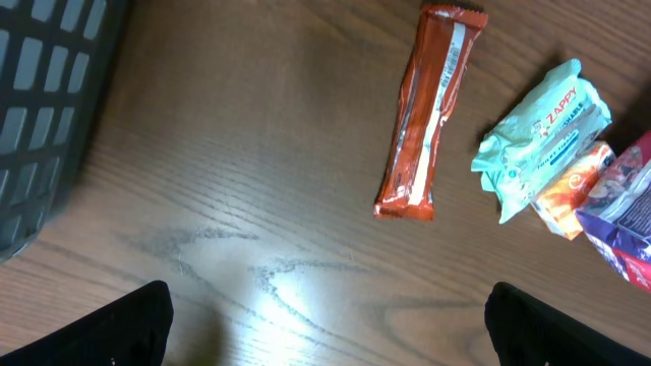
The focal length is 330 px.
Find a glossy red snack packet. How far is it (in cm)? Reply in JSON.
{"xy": [451, 24], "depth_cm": 25.4}
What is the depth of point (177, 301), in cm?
29.7
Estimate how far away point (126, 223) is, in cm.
28.0
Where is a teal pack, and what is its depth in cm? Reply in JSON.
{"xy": [550, 127], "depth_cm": 25.4}
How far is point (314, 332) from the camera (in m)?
0.313
